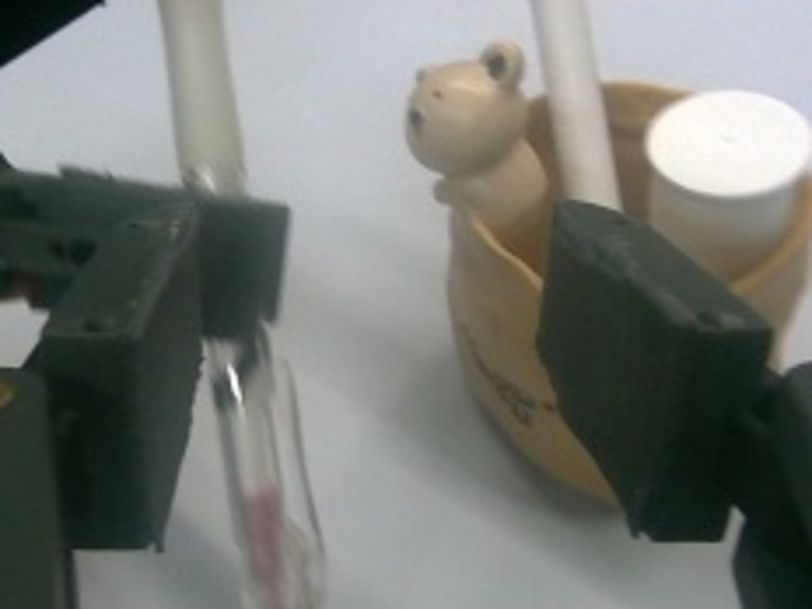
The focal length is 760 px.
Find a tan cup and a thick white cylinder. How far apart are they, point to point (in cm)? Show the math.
Tan cup: at (491, 271), depth: about 16.1 cm
Thick white cylinder: at (729, 138), depth: about 13.4 cm
Gap across the image: about 4.3 cm
Depth gap = 16.1 - 13.4 = 2.7 cm
Total distance = sqrt(gap across the image^2 + depth gap^2) = sqrt(4.3^2 + 2.7^2) = 5.1 cm
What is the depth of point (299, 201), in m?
0.31
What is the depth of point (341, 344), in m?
0.25
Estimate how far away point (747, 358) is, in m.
0.07
